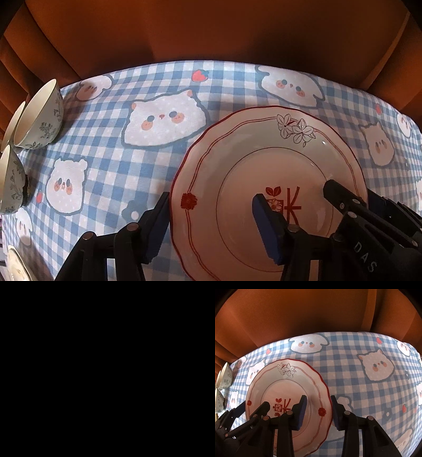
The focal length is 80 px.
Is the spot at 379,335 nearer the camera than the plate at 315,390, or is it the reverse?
The plate at 315,390.
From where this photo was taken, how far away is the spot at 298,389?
About 13.4 centimetres.
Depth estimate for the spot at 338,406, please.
About 8.7 centimetres.
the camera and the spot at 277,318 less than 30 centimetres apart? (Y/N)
Y.
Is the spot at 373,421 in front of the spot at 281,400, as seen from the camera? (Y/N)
Y.
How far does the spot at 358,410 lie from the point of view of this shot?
About 11.7 centimetres.
